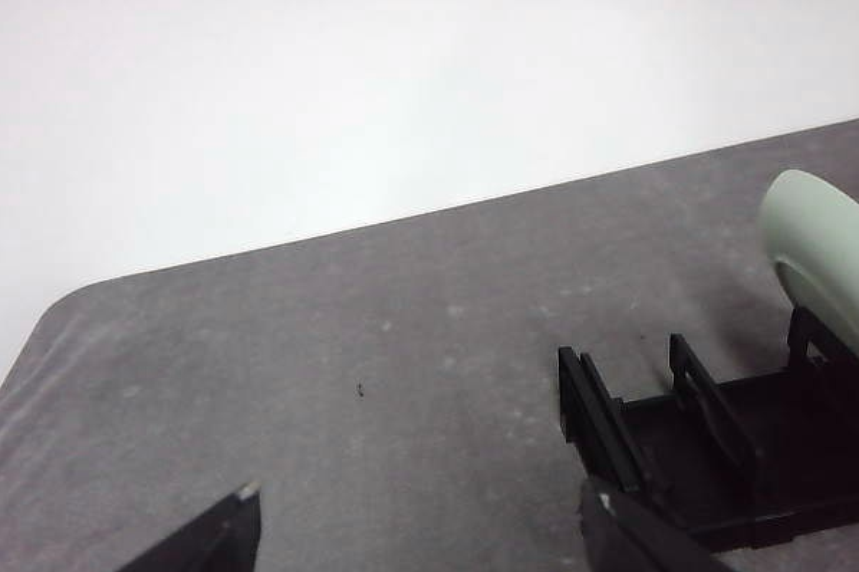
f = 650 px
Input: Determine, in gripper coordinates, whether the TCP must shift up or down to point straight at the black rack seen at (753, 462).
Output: Move the gripper down.
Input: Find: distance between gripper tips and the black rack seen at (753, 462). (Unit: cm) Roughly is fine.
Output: Close to 28 cm.
